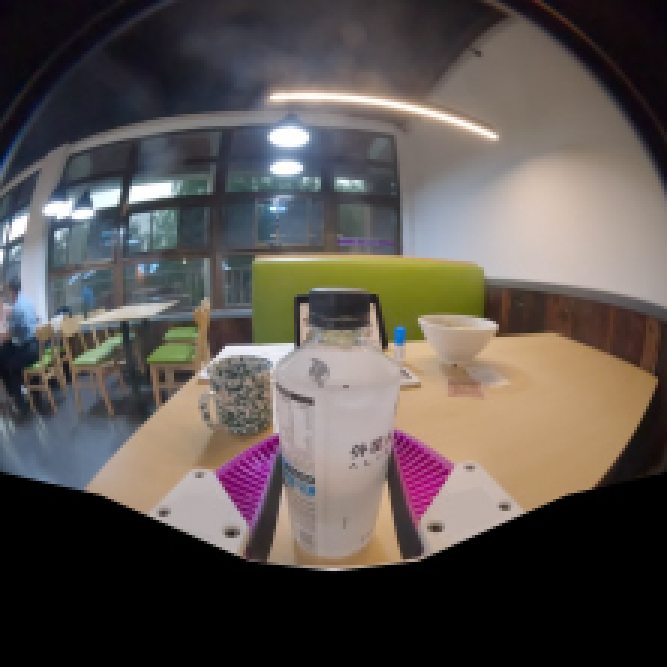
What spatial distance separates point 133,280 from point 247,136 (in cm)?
220.5

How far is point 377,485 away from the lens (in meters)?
0.115

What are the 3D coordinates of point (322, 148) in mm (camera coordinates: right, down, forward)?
(-130, -2212, 2570)

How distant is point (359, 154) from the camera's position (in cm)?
266.3

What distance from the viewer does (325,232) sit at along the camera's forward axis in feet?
9.255

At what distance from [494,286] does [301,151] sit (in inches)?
102.28

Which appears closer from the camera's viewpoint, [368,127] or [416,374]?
[416,374]

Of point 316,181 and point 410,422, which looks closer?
point 410,422

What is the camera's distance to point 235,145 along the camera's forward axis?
2.347m

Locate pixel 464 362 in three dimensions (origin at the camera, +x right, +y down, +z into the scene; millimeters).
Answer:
(312, 69, 572)

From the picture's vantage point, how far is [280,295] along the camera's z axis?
4.126 ft

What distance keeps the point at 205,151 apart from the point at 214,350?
2.383m

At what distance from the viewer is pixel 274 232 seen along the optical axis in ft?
8.898

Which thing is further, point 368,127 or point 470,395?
point 368,127

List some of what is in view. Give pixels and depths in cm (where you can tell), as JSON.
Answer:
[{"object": "light wooden counter", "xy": [539, 404], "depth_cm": 34.7}, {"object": "white ceramic bowl", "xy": [458, 338], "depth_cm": 51.9}, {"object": "person", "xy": [19, 344]}, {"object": "white printed label", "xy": [338, 443], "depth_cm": 9.9}, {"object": "long strip light", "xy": [404, 106]}, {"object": "round ceiling lamp", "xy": [289, 136]}]

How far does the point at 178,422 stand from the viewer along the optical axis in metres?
0.332

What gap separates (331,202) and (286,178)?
60.3cm

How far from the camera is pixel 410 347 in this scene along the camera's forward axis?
733 millimetres
